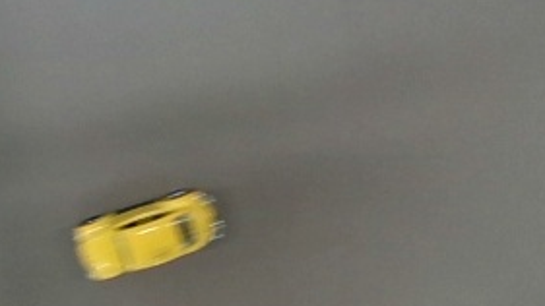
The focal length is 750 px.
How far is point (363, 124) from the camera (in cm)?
58.8
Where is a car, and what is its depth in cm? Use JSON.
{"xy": [144, 235], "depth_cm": 56.3}
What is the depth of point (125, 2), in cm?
56.9
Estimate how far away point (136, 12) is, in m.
0.571
